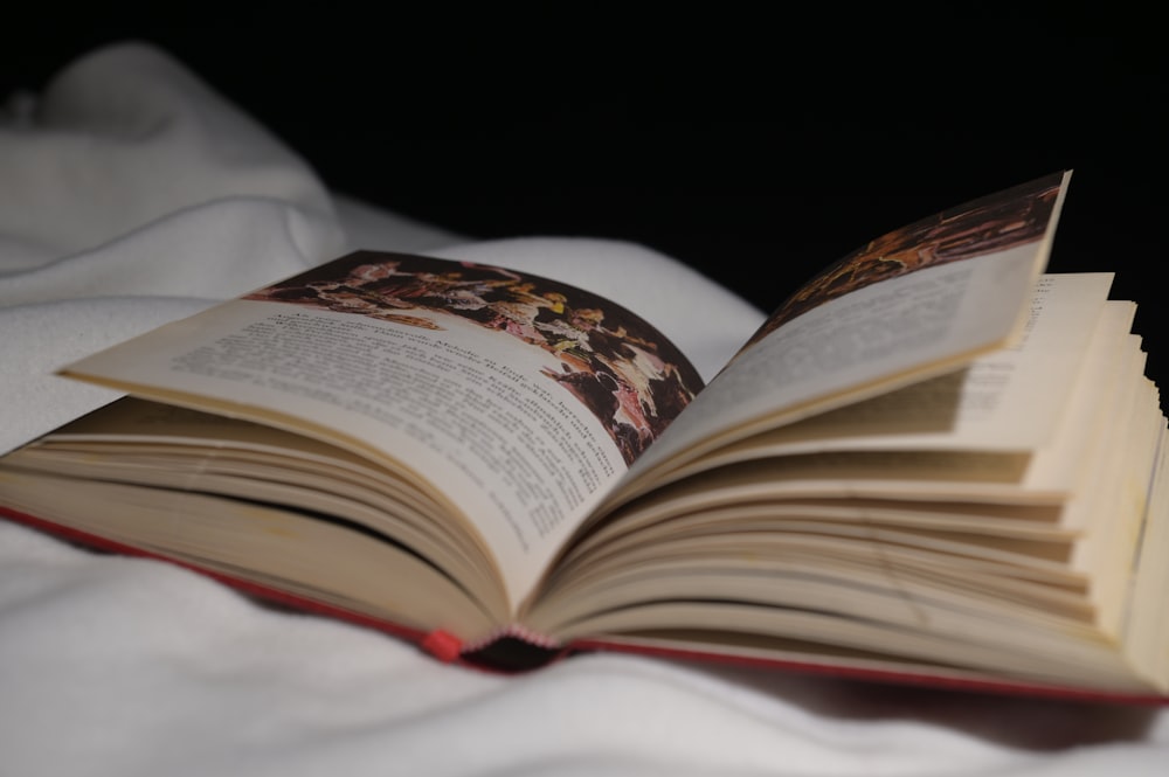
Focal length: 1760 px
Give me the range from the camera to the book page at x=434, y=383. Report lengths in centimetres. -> 40.3
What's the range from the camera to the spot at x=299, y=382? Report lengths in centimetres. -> 39.4
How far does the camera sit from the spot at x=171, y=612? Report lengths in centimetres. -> 39.6
